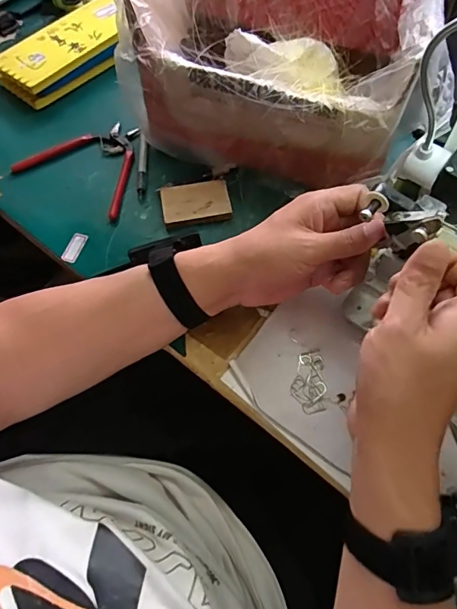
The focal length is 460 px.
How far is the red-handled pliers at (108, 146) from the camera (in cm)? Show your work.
Edge pixels: (11, 166), (118, 220)
Real size across the line of sight ≈ 13.8 cm
Apparent size = √((118 - 11)² + (220 - 166)²) = 120 px
Distance = focal length × real size / apparent size = 460 × 13.8 / 120 = 52.9 cm
